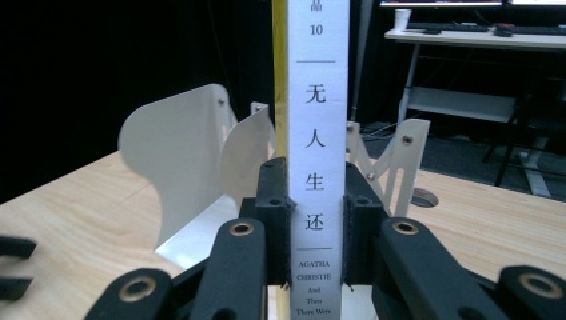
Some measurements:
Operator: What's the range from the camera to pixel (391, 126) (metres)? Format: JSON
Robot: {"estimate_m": 2.097}
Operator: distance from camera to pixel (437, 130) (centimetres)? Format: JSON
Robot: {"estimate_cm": 200.1}
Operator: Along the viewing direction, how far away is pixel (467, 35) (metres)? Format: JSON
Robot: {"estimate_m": 1.325}
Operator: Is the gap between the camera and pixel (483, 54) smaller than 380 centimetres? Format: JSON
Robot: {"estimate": true}
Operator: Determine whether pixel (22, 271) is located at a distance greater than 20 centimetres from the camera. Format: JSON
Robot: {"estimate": true}
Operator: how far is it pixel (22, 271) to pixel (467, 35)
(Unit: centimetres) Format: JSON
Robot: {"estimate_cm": 168.1}
